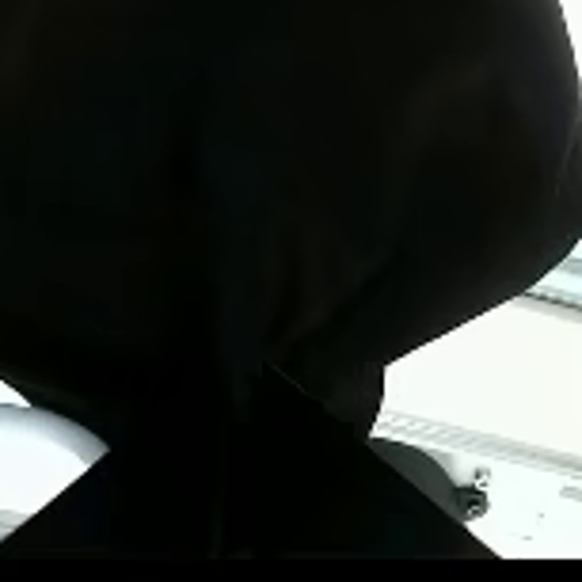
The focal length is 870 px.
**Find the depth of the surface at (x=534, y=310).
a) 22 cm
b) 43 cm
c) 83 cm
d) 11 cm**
b

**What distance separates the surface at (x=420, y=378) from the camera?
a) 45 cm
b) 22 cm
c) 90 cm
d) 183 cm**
a

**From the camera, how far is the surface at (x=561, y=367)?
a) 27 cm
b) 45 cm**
b

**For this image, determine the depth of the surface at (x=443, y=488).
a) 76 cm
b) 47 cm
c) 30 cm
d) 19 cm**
b

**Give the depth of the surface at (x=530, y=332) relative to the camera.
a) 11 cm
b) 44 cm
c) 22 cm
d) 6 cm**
b

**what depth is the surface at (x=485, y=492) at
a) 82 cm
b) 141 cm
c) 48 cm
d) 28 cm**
c

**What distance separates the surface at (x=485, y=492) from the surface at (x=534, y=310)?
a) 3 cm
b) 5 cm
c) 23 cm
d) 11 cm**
d

